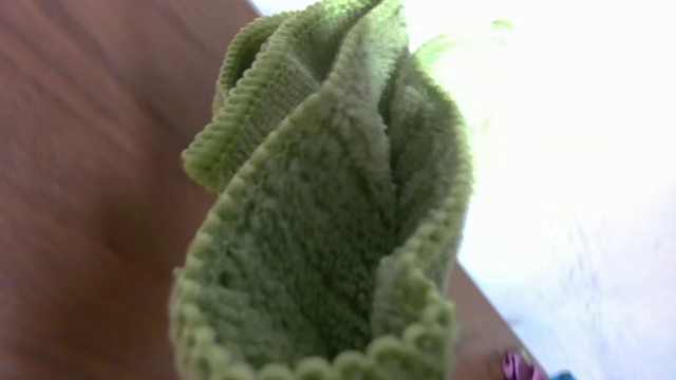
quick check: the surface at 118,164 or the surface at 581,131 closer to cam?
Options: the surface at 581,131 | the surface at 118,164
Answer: the surface at 118,164
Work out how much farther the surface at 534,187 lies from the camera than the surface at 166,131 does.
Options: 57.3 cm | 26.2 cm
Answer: 26.2 cm
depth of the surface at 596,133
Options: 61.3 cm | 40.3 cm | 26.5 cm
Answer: 40.3 cm
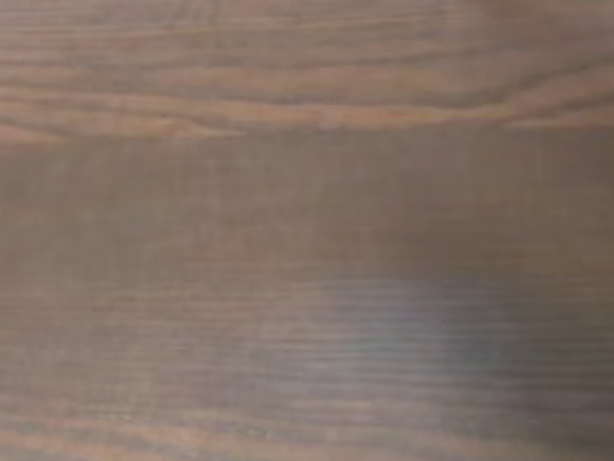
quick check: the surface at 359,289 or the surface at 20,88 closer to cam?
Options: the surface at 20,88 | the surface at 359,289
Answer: the surface at 359,289
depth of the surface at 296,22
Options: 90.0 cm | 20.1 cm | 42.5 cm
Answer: 42.5 cm
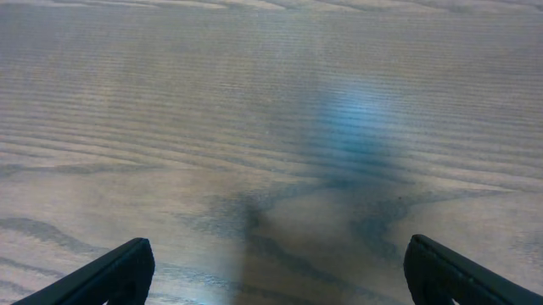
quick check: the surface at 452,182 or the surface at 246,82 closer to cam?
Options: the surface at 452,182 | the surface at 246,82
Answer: the surface at 452,182
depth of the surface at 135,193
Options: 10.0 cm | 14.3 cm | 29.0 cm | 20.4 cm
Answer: 20.4 cm
